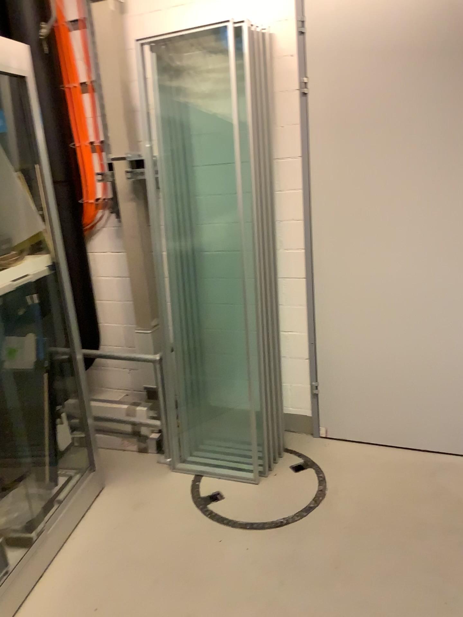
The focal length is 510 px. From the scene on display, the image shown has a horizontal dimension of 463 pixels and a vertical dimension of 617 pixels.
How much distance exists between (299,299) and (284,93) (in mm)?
993

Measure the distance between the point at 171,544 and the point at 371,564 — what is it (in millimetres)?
793

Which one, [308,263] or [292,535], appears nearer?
[292,535]

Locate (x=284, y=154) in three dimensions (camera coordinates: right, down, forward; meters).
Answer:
(0.26, -0.70, 2.43)

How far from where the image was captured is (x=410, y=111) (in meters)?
2.18

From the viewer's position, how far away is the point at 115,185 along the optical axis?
2.65 m

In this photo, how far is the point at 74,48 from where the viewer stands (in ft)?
8.81

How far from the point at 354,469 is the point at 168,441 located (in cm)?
93

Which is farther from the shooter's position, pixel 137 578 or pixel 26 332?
pixel 26 332

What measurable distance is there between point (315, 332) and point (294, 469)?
691 millimetres

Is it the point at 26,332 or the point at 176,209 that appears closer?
the point at 26,332

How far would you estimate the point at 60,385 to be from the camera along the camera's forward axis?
3166 millimetres

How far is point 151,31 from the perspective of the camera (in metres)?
2.25

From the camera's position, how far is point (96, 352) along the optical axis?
315cm

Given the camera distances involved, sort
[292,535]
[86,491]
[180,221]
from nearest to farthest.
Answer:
[292,535], [86,491], [180,221]

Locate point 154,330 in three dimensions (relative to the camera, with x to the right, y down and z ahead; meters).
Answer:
(-0.39, 0.15, 2.65)

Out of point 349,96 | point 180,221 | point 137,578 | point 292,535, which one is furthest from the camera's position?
point 180,221

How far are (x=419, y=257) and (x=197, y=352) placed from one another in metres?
1.33

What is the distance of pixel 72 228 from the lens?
2930 mm

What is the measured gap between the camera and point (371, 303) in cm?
249

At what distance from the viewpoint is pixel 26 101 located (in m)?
2.53

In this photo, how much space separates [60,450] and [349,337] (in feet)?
5.10

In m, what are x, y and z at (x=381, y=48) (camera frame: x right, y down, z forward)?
(0.63, -1.06, 2.16)
